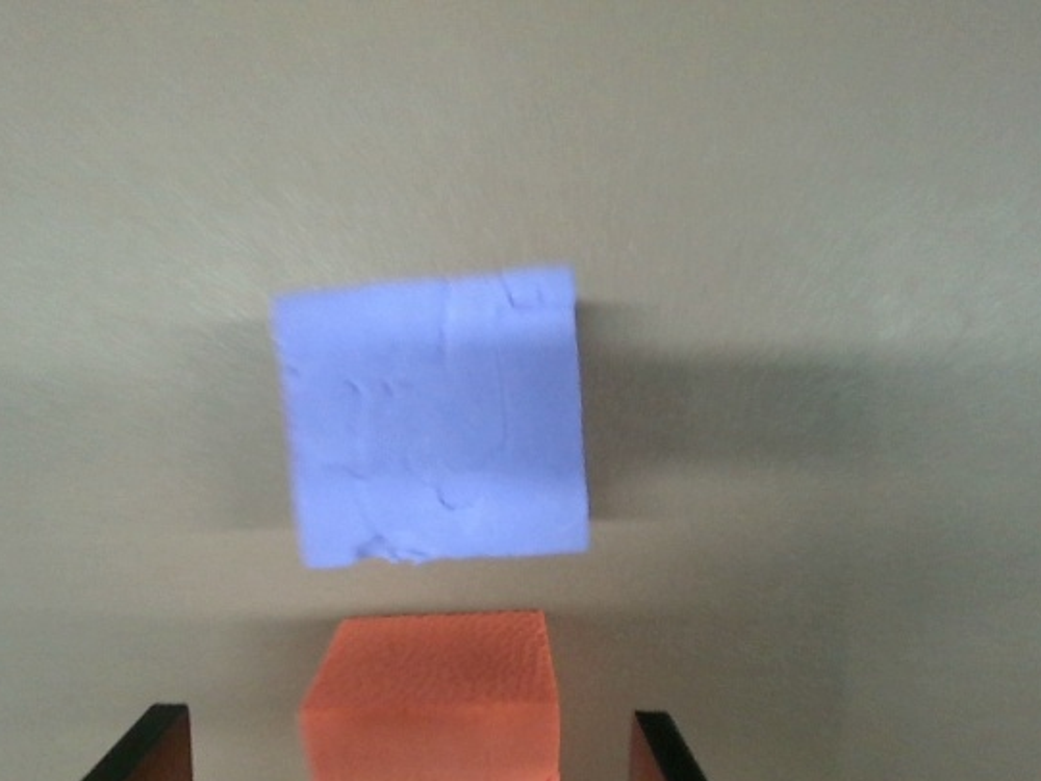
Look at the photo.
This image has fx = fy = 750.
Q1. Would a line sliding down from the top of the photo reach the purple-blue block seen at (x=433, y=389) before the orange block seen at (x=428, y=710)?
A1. Yes.

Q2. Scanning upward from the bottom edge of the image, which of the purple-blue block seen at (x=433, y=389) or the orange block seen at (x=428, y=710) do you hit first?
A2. The orange block.

